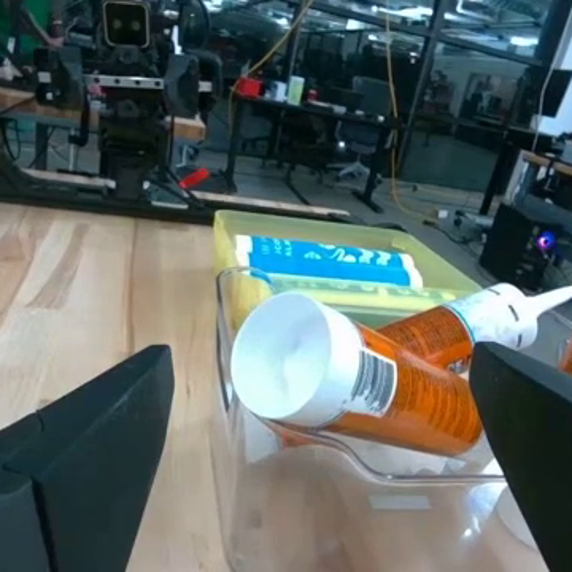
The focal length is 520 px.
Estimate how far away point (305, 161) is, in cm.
462.7
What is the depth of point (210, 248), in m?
0.666
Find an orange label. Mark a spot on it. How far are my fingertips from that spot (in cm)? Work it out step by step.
Where the fingertips would meet: pixel (334, 368), depth ≈ 10.9 cm
Orange label: pixel (431, 423), depth ≈ 22.8 cm
Forward = object depth - fingertip depth = 22.8 - 10.9 = 11.9 cm
Right of the fingertips ≈ 5.4 cm
Down from the fingertips ≈ 4.5 cm
Total distance = √(forward² + right² + down²) = √(11.9² + 5.4² + 4.5²) = 13.8 cm
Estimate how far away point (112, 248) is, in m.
0.600
